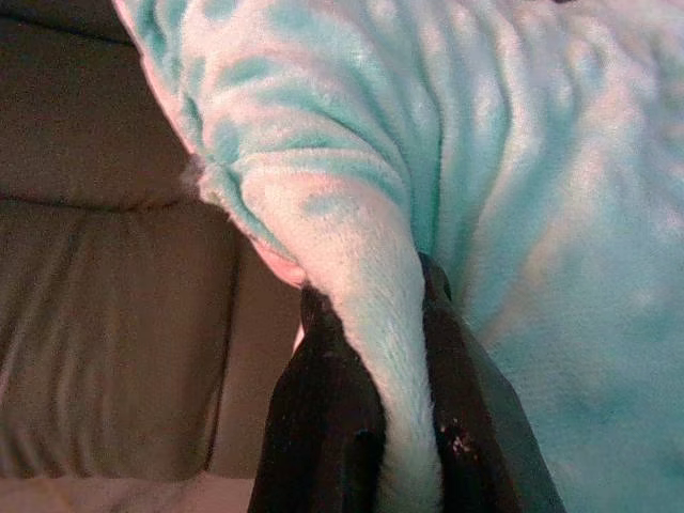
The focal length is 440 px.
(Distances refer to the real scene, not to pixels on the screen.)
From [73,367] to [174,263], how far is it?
0.119m

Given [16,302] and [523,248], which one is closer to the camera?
[523,248]

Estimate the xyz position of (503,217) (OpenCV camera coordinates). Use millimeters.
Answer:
(38, -10, 104)

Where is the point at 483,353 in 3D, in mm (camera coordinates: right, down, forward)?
(21, 15, 67)

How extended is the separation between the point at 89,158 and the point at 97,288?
160mm

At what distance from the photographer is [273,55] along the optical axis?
0.100 meters

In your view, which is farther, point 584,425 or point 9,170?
point 9,170

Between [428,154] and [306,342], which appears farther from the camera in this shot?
[428,154]

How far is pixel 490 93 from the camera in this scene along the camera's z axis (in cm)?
11.6

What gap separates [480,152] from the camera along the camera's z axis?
4.27 inches

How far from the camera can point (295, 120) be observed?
0.291 feet

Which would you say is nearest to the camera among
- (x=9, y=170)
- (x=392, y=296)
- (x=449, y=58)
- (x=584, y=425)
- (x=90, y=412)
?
(x=392, y=296)

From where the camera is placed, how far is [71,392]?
318 millimetres

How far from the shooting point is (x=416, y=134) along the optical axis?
10.4 cm

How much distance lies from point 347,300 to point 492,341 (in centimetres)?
4.3

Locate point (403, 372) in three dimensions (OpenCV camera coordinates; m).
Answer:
(0.008, 0.016, 0.060)

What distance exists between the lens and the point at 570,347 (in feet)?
0.295

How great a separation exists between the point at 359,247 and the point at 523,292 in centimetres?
4.9

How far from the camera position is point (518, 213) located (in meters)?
0.104

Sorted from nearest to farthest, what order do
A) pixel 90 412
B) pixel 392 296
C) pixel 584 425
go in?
pixel 392 296 < pixel 584 425 < pixel 90 412

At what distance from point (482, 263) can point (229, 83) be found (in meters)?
0.073

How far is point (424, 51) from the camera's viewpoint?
115mm

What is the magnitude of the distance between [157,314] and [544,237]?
339 mm
